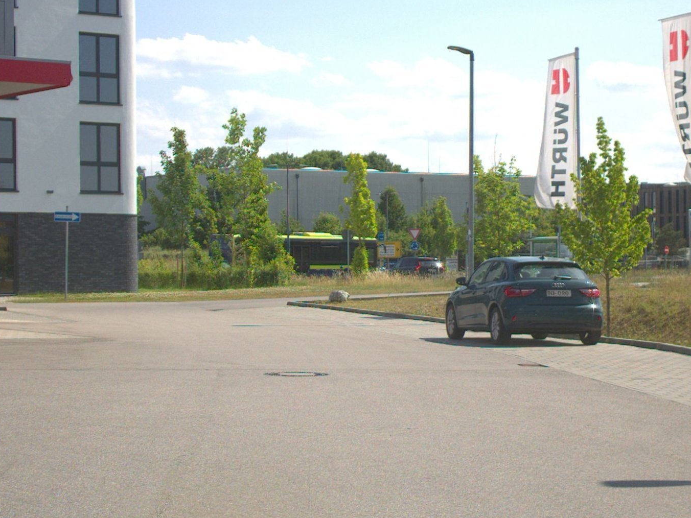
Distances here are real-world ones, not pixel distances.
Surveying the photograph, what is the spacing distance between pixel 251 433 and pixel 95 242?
160 feet

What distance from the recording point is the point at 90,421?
15110 millimetres

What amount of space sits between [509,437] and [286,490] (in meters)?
3.43

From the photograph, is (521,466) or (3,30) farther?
(3,30)

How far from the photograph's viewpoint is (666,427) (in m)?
14.7

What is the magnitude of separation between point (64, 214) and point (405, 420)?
47435mm

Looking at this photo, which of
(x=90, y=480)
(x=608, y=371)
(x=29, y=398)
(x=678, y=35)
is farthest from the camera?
(x=678, y=35)

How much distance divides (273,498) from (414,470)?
165 cm

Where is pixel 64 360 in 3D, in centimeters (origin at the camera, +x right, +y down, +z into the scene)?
(-357, 128, 2224)

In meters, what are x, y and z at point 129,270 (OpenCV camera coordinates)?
(-7.76, 0.42, 62.99)

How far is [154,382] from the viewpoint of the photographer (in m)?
19.4

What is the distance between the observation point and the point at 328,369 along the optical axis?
69.9ft

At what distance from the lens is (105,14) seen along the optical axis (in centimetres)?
6249

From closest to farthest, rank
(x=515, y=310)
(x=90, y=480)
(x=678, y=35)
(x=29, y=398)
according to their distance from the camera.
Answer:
(x=90, y=480)
(x=29, y=398)
(x=515, y=310)
(x=678, y=35)

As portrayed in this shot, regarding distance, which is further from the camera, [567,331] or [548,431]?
[567,331]

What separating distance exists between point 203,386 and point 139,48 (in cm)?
4585

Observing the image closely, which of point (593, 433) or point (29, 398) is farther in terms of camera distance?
point (29, 398)

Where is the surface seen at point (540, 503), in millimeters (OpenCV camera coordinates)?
(1150, 1433, 10326)

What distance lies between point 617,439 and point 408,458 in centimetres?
211

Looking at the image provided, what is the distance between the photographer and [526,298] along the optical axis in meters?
27.5

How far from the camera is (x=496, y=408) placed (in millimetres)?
16362

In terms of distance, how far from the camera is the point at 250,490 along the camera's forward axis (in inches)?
428

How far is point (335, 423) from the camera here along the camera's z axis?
1496 centimetres
